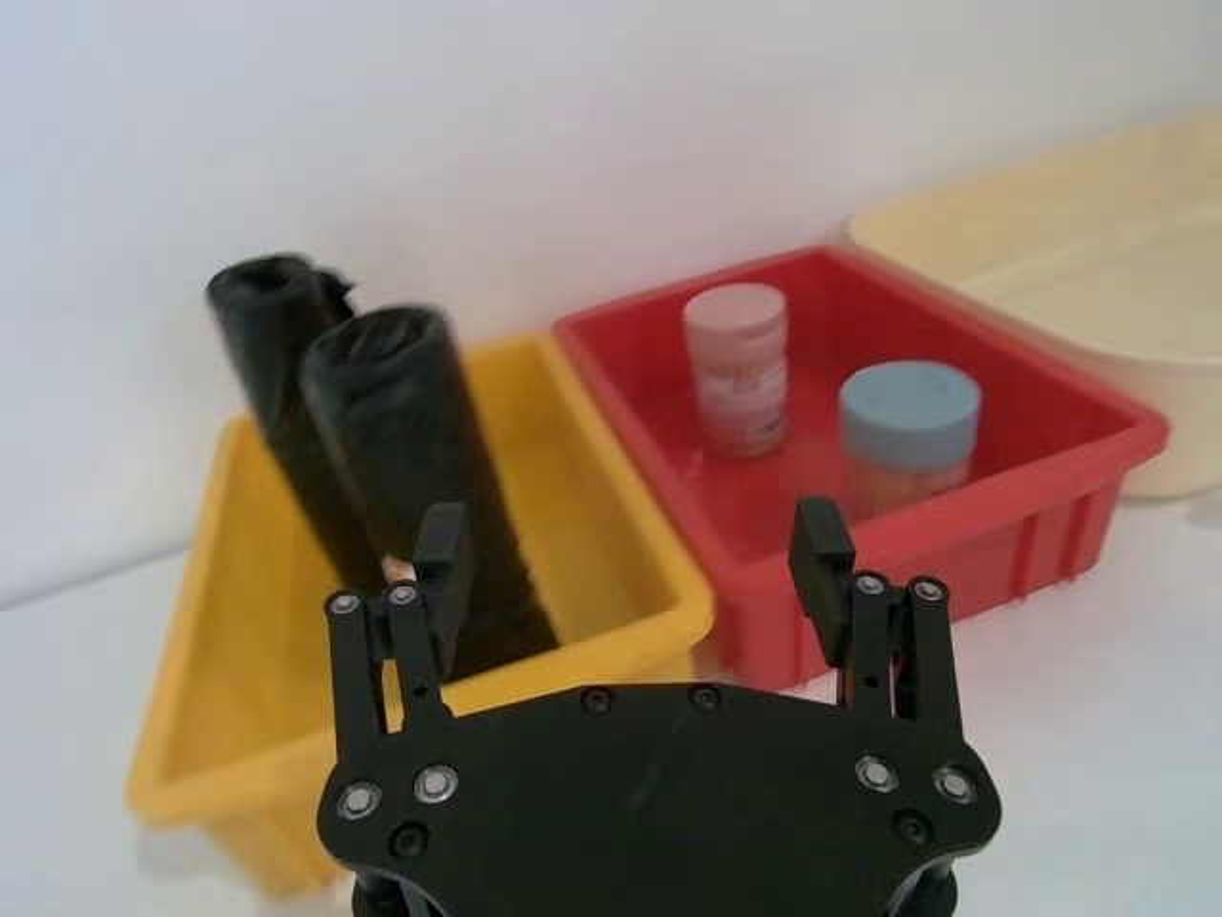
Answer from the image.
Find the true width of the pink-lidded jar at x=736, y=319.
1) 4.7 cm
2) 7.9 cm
1
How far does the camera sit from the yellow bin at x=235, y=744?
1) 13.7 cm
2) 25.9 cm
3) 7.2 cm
2
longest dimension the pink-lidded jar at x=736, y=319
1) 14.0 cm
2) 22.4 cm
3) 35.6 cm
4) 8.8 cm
4
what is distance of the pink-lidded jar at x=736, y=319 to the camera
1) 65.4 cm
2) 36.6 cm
2
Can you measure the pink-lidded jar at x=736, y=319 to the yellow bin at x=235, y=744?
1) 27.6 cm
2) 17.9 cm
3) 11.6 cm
1
